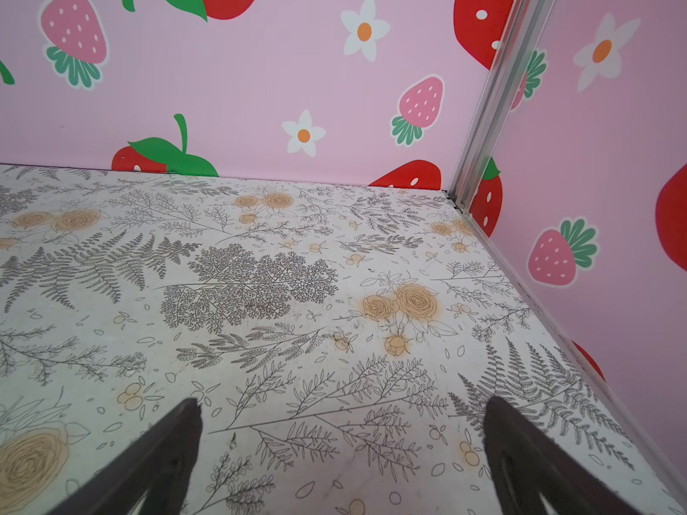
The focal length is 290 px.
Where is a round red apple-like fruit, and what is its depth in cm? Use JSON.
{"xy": [128, 162], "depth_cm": 43.0}
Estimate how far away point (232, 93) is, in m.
0.394
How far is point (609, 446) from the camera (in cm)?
19.7
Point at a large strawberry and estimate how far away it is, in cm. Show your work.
Location: (77, 50)
Opposite edges: (45, 49), (105, 37)
Size in the image = √((105 − 45)² + (49 − 37)²) = 61 px
Actual size ≈ 7.3 cm
Distance = focal length × actual size / size in the image = 290 × 7.3 / 61 = 34.7 cm
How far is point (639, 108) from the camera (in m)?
0.259
